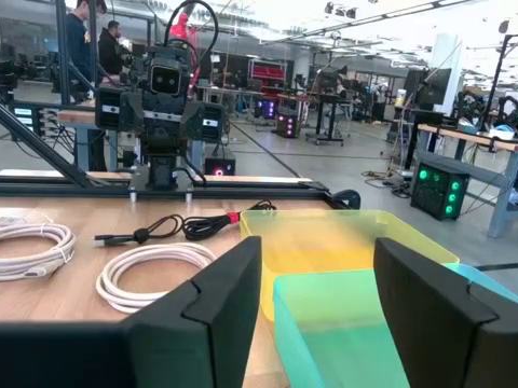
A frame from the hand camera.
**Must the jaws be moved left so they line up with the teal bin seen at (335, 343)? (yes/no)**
No.

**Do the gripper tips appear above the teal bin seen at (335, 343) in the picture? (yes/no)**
Yes.

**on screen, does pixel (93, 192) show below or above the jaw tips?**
Pixel (93, 192) appears above the jaw tips in the shot.

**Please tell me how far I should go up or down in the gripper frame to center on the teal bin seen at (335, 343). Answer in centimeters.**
Move 21.4 cm down.

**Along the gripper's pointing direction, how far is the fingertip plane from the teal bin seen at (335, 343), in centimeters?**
Around 18.5 cm to go.

